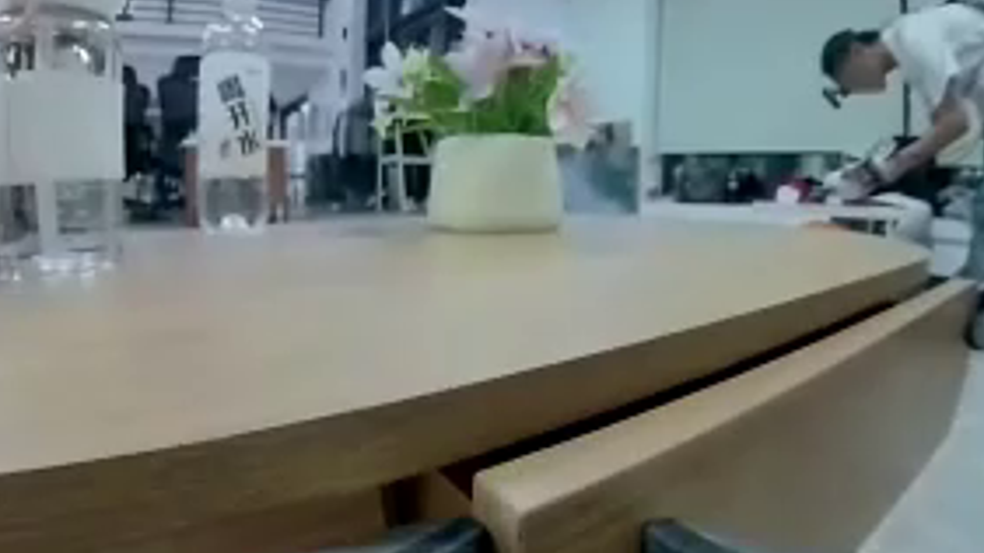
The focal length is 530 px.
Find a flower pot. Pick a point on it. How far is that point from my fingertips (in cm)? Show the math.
Where the fingertips would meet: pixel (590, 504), depth ≈ 11.0 cm
Flower pot: pixel (492, 183), depth ≈ 38.7 cm
Forward = object depth − fingertip depth = 38.7 − 11.0 = 27.7 cm
Right of the fingertips ≈ -5.4 cm
Down from the fingertips ≈ -11.1 cm
Total distance = √(forward² + right² + down²) = √(27.7² + (-5.4)² + (-11.1)²) = 30.3 cm
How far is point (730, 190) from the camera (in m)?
3.512
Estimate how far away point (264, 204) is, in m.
0.436
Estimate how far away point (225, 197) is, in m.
0.407
